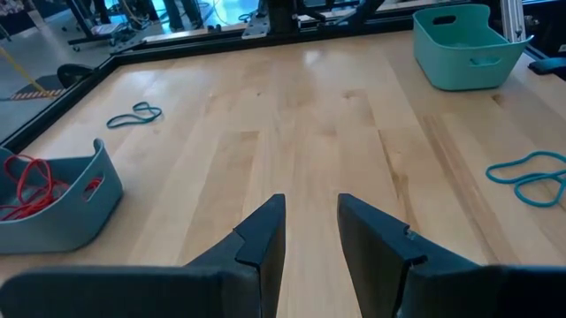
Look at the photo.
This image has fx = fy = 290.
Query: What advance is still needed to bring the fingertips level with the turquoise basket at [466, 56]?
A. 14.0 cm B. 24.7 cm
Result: B.
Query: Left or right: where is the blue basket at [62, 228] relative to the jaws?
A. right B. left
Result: B.
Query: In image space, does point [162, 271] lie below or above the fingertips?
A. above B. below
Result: B.
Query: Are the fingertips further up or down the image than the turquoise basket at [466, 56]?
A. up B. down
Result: B.
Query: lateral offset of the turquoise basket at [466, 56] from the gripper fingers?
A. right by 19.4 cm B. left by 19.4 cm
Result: A.
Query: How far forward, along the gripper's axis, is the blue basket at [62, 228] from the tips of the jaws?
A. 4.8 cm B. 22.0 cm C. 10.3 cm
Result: C.
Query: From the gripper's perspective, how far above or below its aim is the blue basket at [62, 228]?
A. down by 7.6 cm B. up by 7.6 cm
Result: A.
